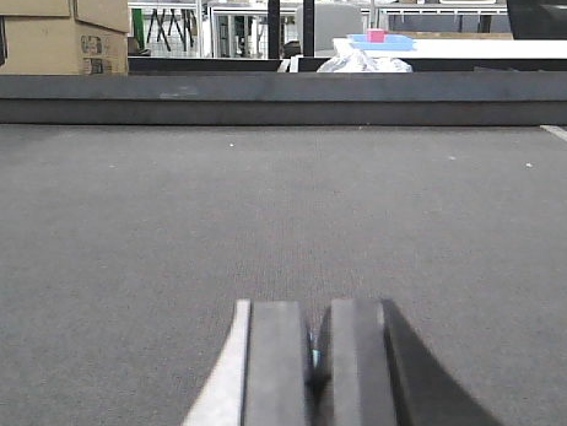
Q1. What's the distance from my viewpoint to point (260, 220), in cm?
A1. 60.9 cm

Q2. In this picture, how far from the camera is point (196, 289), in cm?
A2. 47.9 cm

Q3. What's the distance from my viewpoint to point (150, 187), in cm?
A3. 71.9 cm

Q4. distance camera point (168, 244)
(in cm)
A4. 56.1 cm

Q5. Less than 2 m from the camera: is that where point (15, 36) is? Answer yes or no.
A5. yes

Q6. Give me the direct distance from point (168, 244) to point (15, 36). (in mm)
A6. 614 mm

